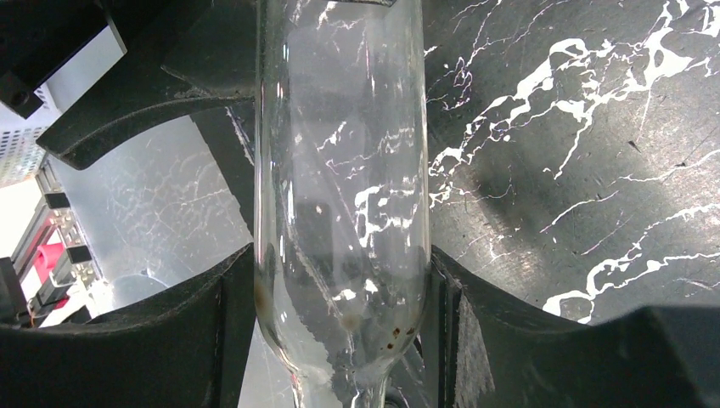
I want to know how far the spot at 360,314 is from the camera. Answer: About 4.5 inches
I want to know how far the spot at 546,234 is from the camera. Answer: About 10.3 inches
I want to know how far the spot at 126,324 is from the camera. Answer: About 2.7 inches
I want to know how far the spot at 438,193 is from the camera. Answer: About 11.7 inches
